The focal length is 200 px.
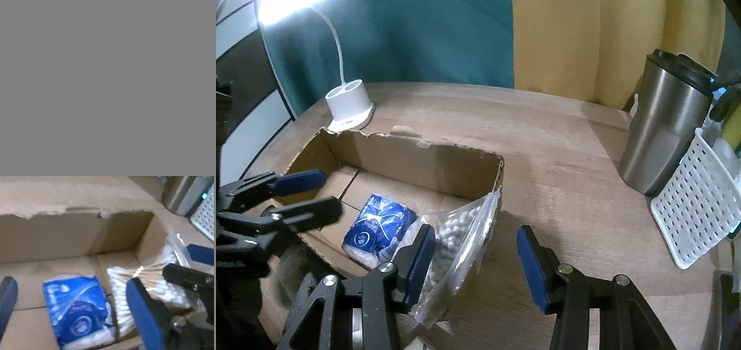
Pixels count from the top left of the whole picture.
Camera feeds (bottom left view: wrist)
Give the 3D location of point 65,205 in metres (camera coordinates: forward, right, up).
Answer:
(0.291, -0.063, 0.087)

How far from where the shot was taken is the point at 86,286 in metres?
0.195

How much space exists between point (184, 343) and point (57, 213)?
146 mm

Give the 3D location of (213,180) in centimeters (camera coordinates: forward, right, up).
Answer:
(31.6, 20.7, 14.1)

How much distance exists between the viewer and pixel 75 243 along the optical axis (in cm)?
21.2

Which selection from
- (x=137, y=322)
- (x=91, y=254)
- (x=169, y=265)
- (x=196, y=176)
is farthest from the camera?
(x=196, y=176)

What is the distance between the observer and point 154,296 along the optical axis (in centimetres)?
18.1

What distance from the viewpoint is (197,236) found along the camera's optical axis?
1.200ft

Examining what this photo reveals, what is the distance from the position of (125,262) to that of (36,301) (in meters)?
0.122

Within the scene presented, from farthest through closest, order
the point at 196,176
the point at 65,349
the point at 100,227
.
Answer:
the point at 196,176 → the point at 100,227 → the point at 65,349

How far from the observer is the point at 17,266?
0.197m

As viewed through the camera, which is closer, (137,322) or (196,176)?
(137,322)

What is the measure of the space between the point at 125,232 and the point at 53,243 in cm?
8.5

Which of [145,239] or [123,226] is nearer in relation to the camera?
[123,226]

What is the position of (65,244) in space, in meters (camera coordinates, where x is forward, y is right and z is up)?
(0.206, -0.043, 0.019)

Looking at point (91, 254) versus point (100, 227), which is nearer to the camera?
point (100, 227)

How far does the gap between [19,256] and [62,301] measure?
2.59 inches

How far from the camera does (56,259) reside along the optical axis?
0.220 m

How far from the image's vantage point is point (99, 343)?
0.173 metres

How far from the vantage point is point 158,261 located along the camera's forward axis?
192mm

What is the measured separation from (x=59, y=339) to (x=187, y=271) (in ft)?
0.405

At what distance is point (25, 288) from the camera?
0.189 meters

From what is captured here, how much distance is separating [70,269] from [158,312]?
146 mm
